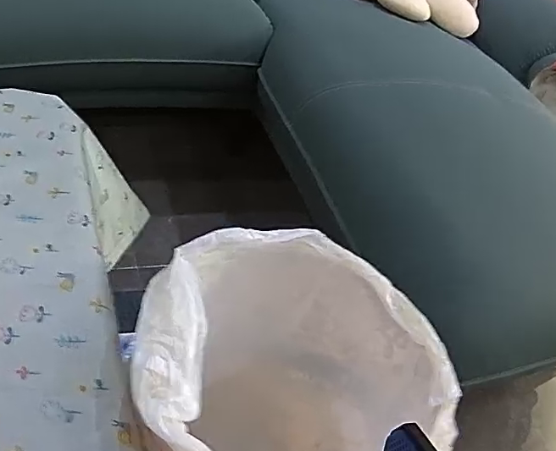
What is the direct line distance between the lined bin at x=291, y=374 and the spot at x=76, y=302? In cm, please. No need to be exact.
approximately 25 centimetres
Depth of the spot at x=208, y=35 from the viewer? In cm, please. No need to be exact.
approximately 100 centimetres
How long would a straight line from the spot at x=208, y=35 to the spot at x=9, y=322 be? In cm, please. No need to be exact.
approximately 80 centimetres
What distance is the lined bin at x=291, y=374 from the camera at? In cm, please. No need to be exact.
approximately 54 centimetres
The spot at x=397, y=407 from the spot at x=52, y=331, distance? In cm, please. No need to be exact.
approximately 30 centimetres
